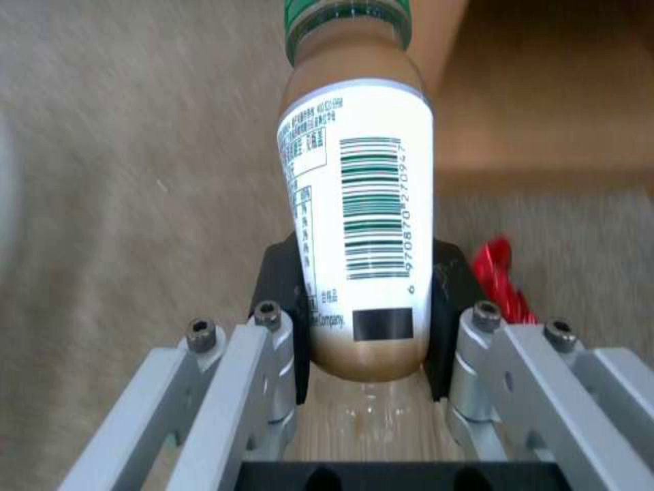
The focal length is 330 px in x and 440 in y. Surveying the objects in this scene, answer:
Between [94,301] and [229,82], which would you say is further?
[229,82]

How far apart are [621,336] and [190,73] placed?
60.6 centimetres

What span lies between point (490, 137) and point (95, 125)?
49.2 cm

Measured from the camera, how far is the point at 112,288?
361 millimetres

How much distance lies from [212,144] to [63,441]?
28.3cm

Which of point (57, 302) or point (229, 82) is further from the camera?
point (229, 82)

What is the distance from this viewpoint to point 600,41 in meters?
0.424

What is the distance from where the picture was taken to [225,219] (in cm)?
39.9

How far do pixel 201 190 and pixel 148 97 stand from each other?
0.450ft

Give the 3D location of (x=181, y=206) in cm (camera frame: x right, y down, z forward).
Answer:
(-17.6, -3.5, 39.7)

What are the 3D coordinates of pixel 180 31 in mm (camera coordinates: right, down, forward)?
(-217, -236, 485)

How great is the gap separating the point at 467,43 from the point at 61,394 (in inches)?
21.55

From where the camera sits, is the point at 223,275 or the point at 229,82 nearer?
the point at 223,275

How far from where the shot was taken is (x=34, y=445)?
31.0cm

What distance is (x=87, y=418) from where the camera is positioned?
1.049 feet

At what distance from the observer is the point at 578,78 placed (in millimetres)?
410

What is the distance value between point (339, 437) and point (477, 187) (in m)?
0.280

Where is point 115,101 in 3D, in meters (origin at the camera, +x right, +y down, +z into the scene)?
(-0.283, -0.144, 0.439)

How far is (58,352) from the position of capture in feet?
1.104

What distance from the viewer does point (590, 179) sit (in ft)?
1.322

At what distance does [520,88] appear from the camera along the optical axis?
0.406 metres
